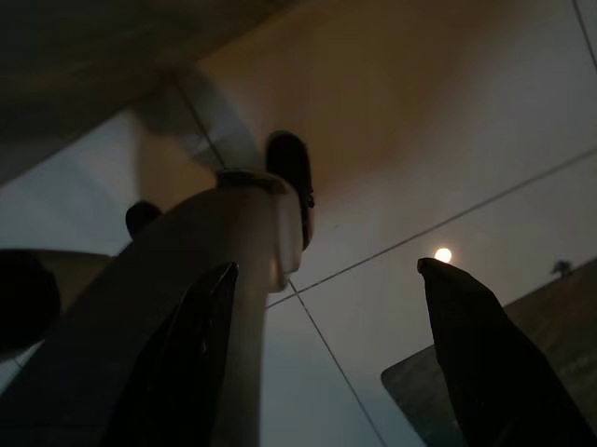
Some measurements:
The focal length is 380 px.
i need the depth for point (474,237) The depth is 619 mm.
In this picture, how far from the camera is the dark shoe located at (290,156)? 587 mm or so.
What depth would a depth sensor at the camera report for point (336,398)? That's 699 mm.
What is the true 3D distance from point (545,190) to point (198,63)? roughly 576 mm
